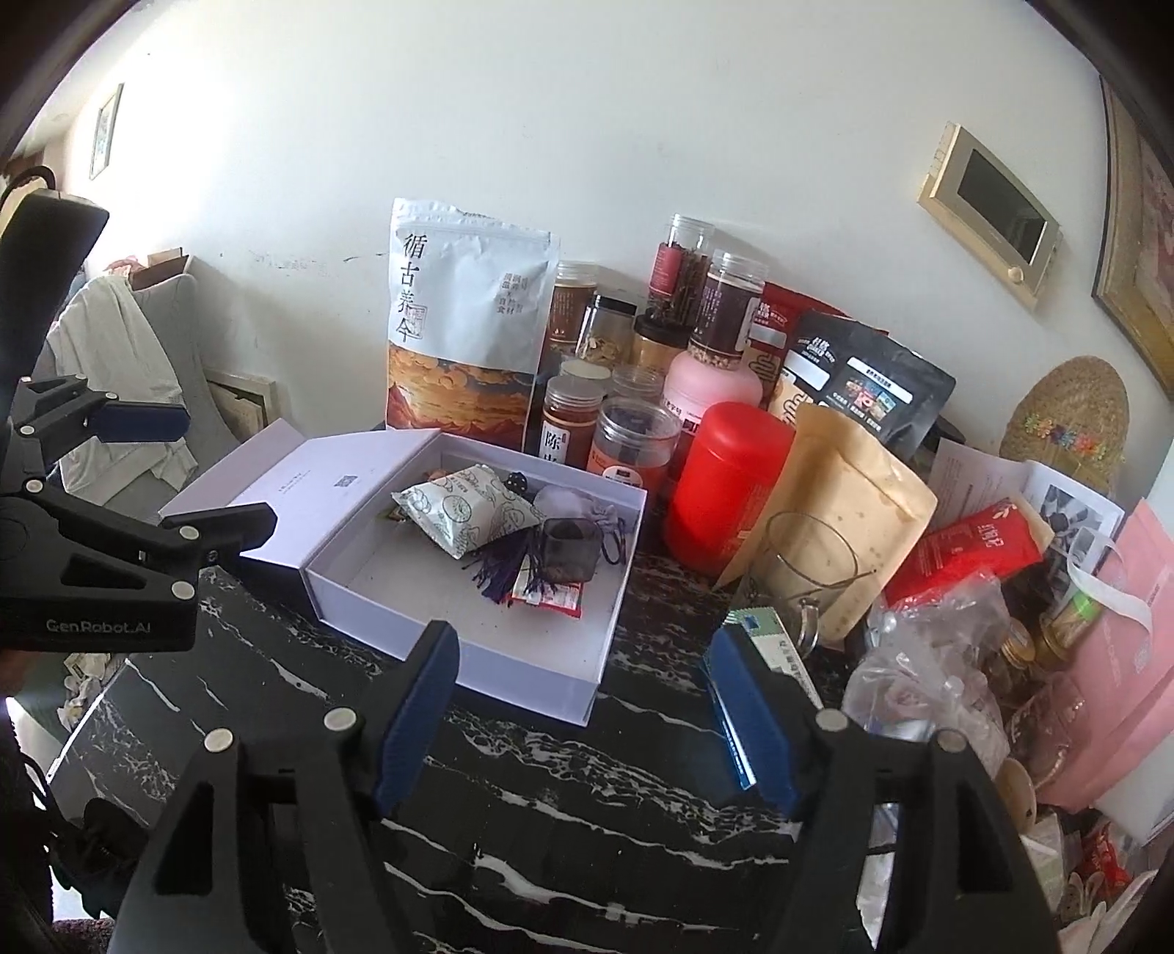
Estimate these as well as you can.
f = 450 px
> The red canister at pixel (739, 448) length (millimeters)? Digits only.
167
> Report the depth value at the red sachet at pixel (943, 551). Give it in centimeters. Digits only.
31.2
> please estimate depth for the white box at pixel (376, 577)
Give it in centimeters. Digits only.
35.8
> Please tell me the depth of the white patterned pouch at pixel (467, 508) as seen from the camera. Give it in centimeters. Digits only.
34.5
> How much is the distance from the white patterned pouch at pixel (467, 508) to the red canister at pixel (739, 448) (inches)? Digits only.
9.0
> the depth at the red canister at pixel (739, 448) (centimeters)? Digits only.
36.1
